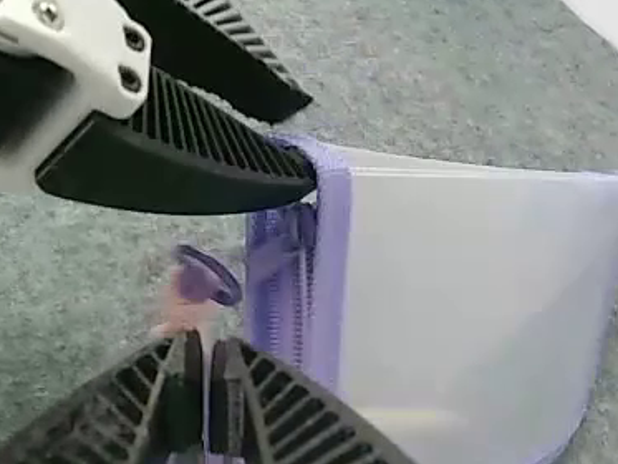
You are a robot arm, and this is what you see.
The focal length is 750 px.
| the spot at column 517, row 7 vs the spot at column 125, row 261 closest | The spot at column 125, row 261. |
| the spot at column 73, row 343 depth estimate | 298mm. |
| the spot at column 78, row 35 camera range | 122mm. |
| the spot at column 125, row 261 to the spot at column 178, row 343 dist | 213mm. |
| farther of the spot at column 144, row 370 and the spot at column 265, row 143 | The spot at column 265, row 143. |
